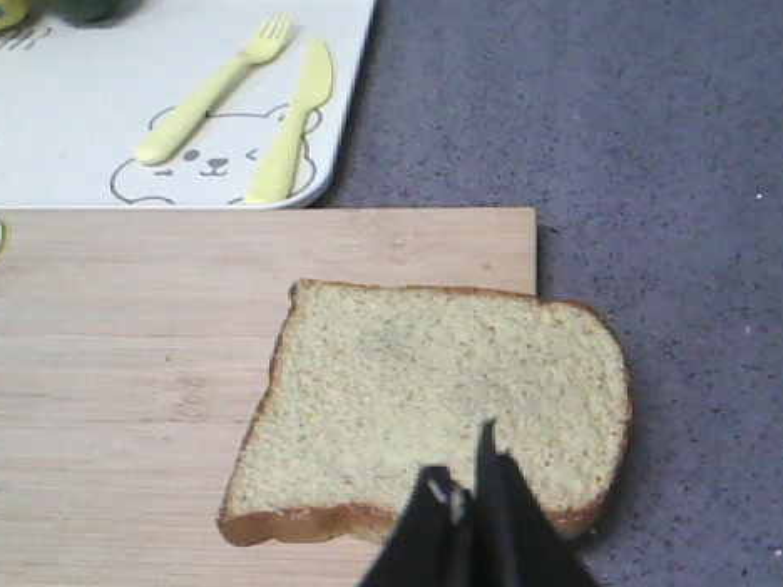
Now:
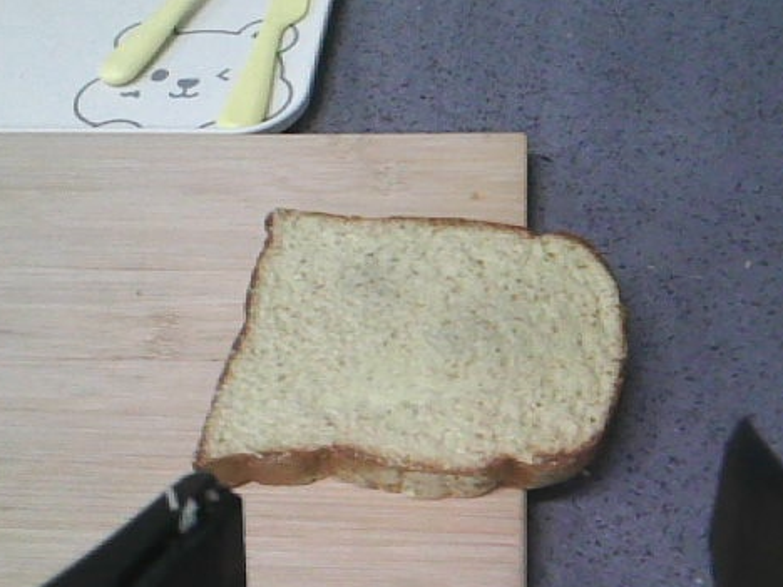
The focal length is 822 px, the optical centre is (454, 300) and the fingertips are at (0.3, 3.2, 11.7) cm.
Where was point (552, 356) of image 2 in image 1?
[560, 417]
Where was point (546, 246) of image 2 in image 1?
[554, 313]
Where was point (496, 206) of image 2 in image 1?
[507, 275]
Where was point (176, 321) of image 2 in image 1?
[203, 385]
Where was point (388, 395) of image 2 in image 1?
[404, 454]
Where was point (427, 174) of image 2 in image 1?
[442, 246]
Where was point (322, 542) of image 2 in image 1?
out of view
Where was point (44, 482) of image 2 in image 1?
[72, 539]
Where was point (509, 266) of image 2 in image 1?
[519, 332]
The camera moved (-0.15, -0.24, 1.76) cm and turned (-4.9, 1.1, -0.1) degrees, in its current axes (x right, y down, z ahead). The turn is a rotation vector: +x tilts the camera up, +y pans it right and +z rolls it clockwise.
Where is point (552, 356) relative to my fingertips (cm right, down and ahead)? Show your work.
Same point in image 1: (560, 417)
Lens distortion: small
Corrected for the turn = (560, 417) rotated by (4.9, -1.1, 0.1) degrees = (543, 346)
Disparity in y = 346 − 356 = -10 px
Pixels from centre = 346 − 300 = 46 px
Depth = (focal length × move down − pixels from centre × move ahead) / disparity = (822 × (-0.24) − 46 × 1.76) / (-10) = (-197.28 − 80.96) / (-10) = -278.24 / (-10) = 27.8 cm
Right of the camera = (x − centre x) × depth / focal length = (552 − 454) × 27.8 / 822 = 3.3 cm
Down from the camera = (y − centre y) × depth / focal length = (356 − 300) × 27.8 / 822 = 1.9 cm
From the fingertips = (right, down, depth) − fingertips = (3.3, 1.9, 27.8) − (0.3, 3.2, 11.7) = (3.0, -1.3, 16.1) cm
Between the fingers? no
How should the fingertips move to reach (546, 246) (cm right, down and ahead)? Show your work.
Same point in image 1: (554, 313)
Lens distortion: small
Corrected for the turn = (554, 313) rotated by (4.9, -1.1, 0.1) degrees = (538, 243)
Disparity in x = 538 − 546 = -8 px, too small to triangulate
Depth by eye ≈ 31.5 cm
Right of the camera = (x − centre x) × depth / focal length = (546 − 454) × 31.5 / 822 = 3.5 cm
Down from the camera = (y − centre y) × depth / focal length = (246 − 300) × 31.5 / 822 = -2.1 cm
From the fingertips = (right, down, depth) − fingertips = (3.5, -2.1, 31.5) − (0.3, 3.2, 11.7) = (3.2, -5.3, 19.8) cm
Between the fingers? no
